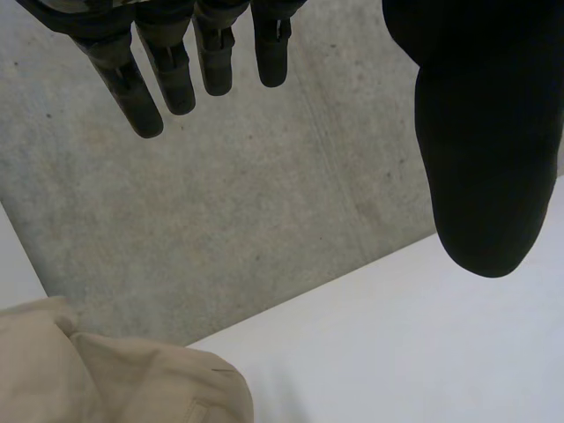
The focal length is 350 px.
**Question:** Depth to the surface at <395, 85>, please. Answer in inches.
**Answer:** 27.1 inches

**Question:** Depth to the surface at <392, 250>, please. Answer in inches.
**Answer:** 28.1 inches

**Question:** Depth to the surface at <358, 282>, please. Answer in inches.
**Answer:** 24.8 inches

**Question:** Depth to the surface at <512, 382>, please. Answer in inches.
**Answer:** 11.5 inches

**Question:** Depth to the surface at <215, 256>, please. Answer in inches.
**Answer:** 25.5 inches

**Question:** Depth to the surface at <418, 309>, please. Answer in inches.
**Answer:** 18.0 inches

